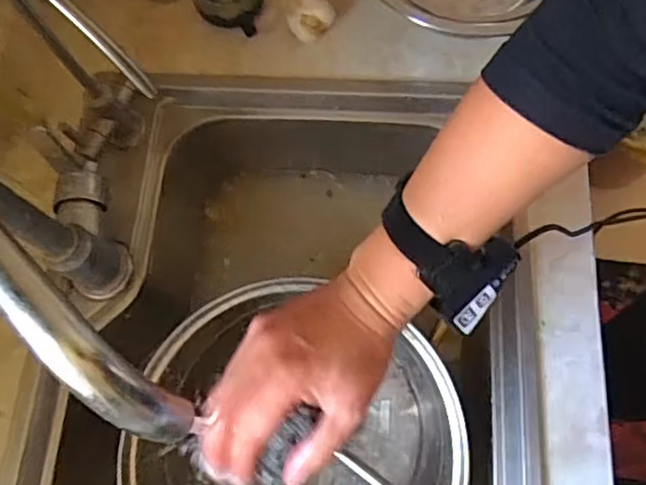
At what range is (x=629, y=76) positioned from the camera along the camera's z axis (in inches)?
12.69

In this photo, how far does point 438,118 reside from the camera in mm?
659

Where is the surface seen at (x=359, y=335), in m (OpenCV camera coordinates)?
(0.024, 0.058, 0.412)

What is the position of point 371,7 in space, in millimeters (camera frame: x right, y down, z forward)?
(53, -257, 678)

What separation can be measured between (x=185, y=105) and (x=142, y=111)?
0.04m

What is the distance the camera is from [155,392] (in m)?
0.31

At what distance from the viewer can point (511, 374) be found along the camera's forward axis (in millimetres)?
587

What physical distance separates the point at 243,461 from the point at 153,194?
32.3cm

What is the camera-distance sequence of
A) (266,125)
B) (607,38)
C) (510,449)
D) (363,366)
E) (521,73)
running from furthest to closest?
(266,125)
(510,449)
(363,366)
(521,73)
(607,38)

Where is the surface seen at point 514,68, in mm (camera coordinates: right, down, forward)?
(111, -100, 357)

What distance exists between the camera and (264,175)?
2.534ft

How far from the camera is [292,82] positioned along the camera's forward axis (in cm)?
66.1

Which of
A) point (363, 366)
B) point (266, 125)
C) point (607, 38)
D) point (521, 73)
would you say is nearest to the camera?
point (607, 38)

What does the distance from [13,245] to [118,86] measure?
388 mm

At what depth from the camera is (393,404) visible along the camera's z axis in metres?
0.75

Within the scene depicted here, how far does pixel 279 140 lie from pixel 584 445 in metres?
0.42

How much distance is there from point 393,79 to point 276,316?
335 mm

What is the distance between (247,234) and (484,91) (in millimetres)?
476

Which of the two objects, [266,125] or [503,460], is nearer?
[503,460]

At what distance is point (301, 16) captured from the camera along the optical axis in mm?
646

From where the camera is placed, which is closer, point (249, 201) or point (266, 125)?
point (266, 125)

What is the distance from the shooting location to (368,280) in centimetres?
41.8

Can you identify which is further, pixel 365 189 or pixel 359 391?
pixel 365 189
